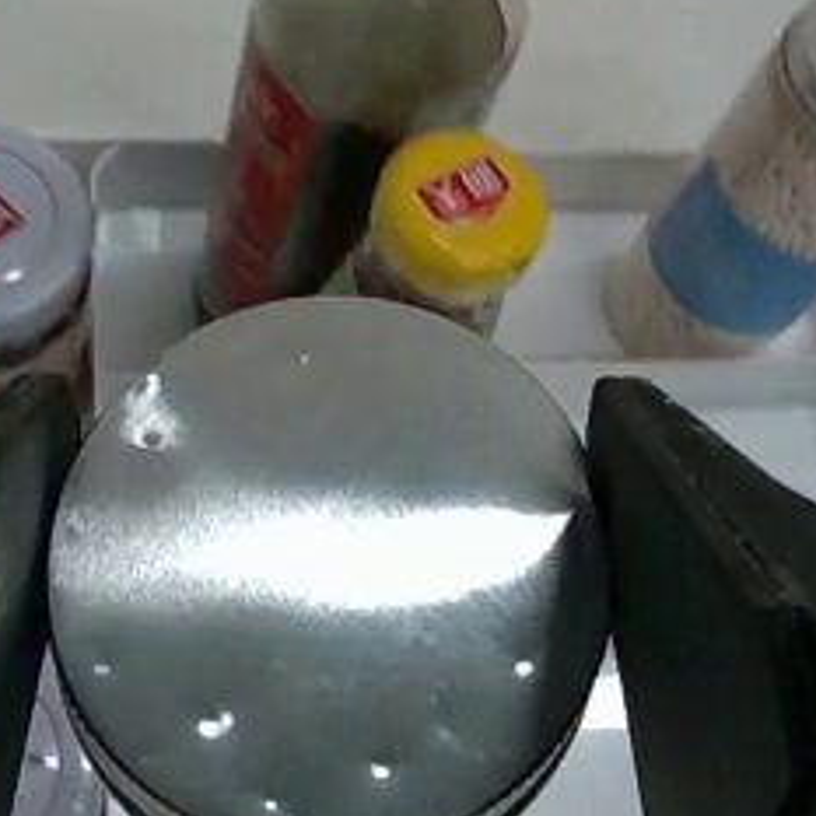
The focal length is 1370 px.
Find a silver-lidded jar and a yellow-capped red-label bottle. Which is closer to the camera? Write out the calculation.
Silver-lidded jar: at (334, 625), depth ≈ 13.0 cm
Yellow-capped red-label bottle: at (460, 222), depth ≈ 25.9 cm
Depths: 13.0 < 25.9
Answer: silver-lidded jar
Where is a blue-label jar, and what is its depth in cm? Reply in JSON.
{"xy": [803, 187], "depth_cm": 37.7}
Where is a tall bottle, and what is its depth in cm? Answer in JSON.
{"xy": [393, 12], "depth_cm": 30.2}
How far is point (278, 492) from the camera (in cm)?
13.7
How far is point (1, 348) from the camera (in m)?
0.347
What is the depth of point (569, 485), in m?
0.137
